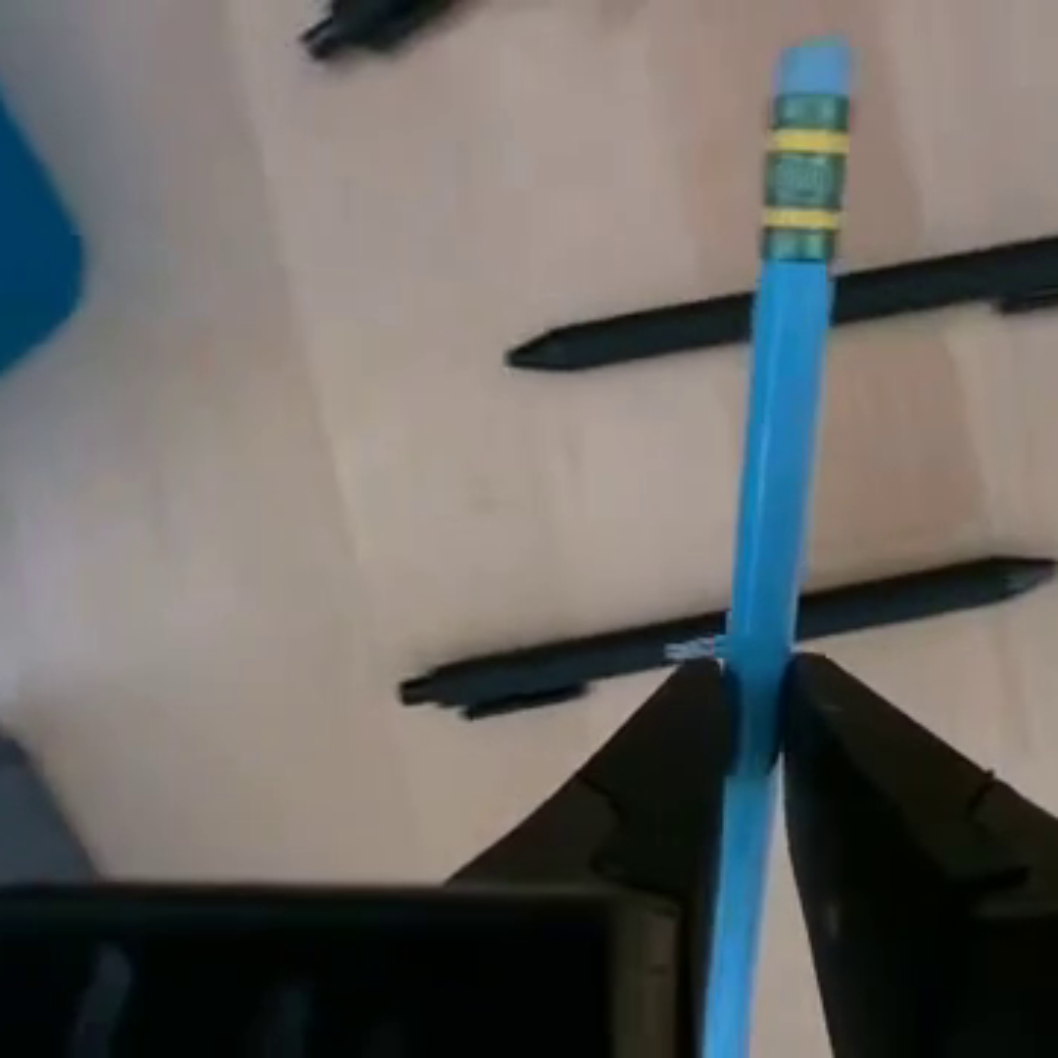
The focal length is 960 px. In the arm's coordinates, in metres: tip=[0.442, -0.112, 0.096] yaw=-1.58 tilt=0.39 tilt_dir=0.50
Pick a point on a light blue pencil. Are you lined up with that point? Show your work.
Light blue pencil: pixel (762, 498)
Spot straight below the gripper: (808, 621)
Error right in the image: about 0.002 m
Error up in the image: about 0.023 m
Image right, in the arm's axes = (cos(yaw), sin(yaw)) = (cos(-1.58), sin(-1.58)) = (-0.009, -1.000)
Image up, in the arm's axes = (-sin(yaw), cos(yaw)) = (1.000, -0.009)
Move = error right * image right + error up * image up = 0.002 * (-0.009, -1.000) + 0.023 * (1.000, -0.009) = (0.023, -0.002) m
New position = tip + move = (0.442, -0.112) + (0.023, -0.002) = (0.465, -0.114) m
Length of the move = sqrt(0.023^2 + (-0.002)^2) = 0.023 m
Lined up (within 0.02 m)? 0.023 >= 0.02, so no
